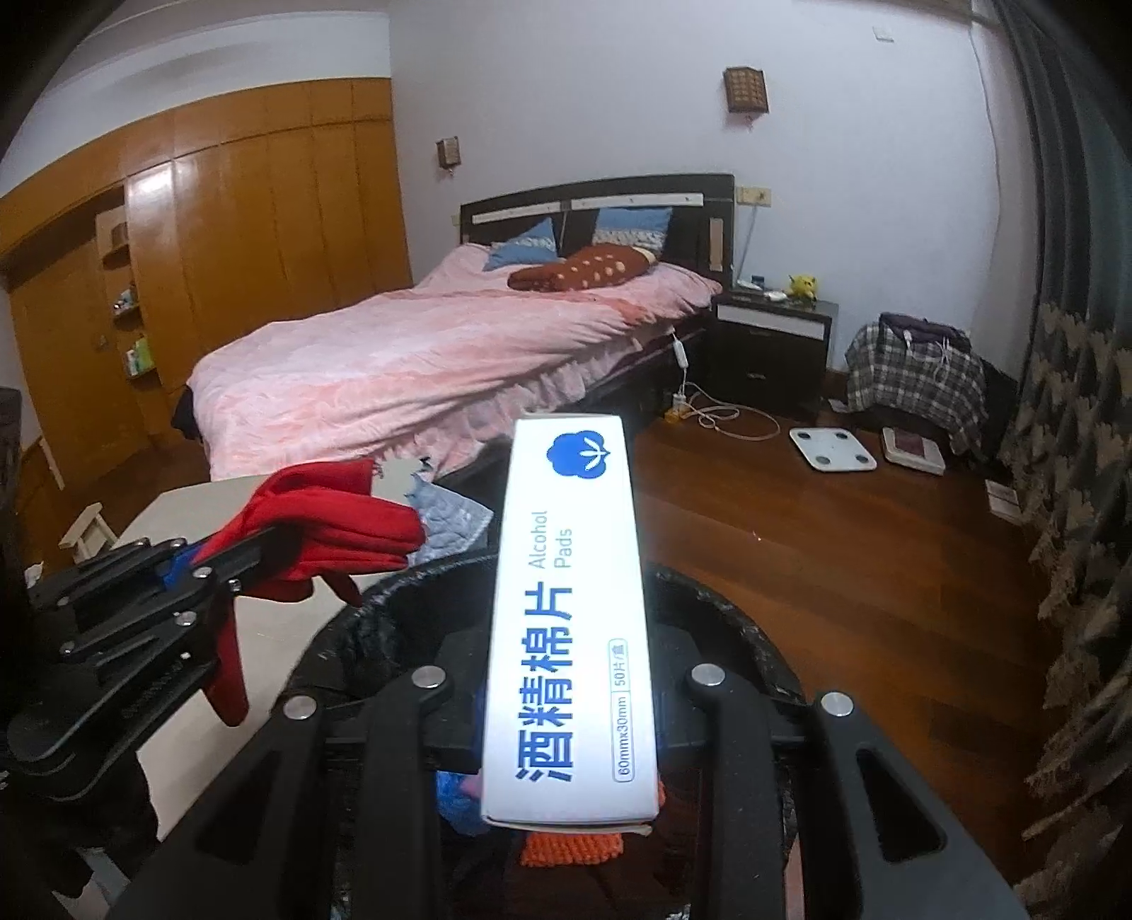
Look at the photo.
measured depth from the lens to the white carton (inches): 3
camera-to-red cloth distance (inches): 6
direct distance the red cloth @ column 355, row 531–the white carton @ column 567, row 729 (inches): 5
